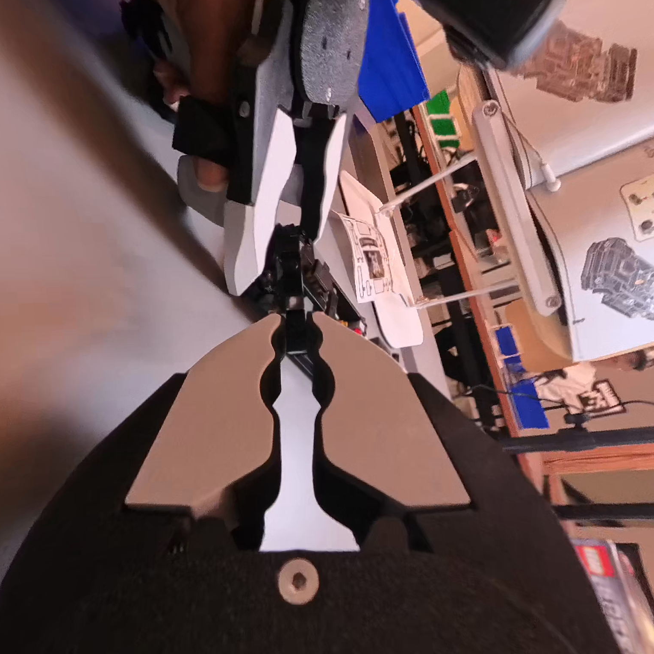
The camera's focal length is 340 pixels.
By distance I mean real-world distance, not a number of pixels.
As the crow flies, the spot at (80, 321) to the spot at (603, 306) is forty-one centimetres.
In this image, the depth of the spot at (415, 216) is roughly two hundred forty-three centimetres.
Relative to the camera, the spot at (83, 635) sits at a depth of four centimetres.
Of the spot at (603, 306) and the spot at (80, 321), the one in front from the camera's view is the spot at (80, 321).
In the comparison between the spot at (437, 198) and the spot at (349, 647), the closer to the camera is the spot at (349, 647).
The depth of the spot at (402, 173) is two hundred thirty-eight centimetres.
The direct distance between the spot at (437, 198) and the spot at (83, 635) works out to one hundred ninety-four centimetres.
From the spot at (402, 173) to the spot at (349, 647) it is two hundred sixty-one centimetres.
